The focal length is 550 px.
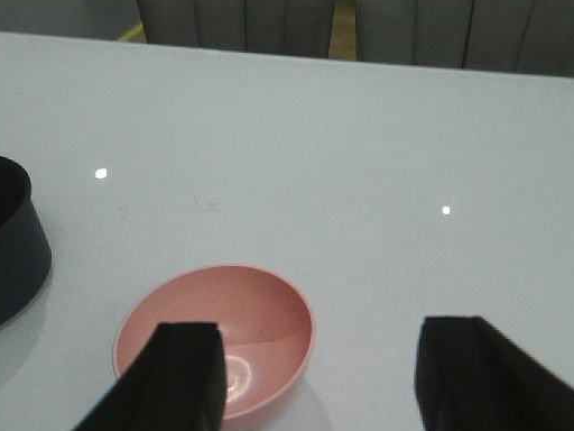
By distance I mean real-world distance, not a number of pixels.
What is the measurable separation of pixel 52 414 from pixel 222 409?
351mm

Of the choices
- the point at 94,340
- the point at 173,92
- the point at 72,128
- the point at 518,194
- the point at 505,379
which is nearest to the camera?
the point at 505,379

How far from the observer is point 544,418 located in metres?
0.077

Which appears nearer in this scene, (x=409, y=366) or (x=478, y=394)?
(x=478, y=394)

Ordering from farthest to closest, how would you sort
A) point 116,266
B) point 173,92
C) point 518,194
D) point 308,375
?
1. point 173,92
2. point 518,194
3. point 116,266
4. point 308,375

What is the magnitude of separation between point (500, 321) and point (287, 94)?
1.547 ft

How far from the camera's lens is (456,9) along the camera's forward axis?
118.3cm

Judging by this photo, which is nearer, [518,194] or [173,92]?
[518,194]

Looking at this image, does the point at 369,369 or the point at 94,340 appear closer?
the point at 369,369

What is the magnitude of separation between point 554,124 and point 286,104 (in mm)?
359

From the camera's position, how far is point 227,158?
0.671 metres

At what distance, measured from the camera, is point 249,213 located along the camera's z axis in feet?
1.913

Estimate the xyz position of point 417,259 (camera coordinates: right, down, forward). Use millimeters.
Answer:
(124, 42, 519)

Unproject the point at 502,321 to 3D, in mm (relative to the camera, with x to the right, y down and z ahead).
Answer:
(180, 88, 457)

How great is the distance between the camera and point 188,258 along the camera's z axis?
530 millimetres

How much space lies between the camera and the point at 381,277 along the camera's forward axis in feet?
1.645

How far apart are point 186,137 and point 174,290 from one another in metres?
0.332

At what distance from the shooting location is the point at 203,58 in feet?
2.991

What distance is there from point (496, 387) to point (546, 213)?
53.6 centimetres

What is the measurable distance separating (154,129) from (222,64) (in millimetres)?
221

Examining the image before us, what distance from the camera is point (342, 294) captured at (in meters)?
0.486

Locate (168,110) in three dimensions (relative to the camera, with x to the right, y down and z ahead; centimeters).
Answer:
(-16.4, -14.5, 77.2)

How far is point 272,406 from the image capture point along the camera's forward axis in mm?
347
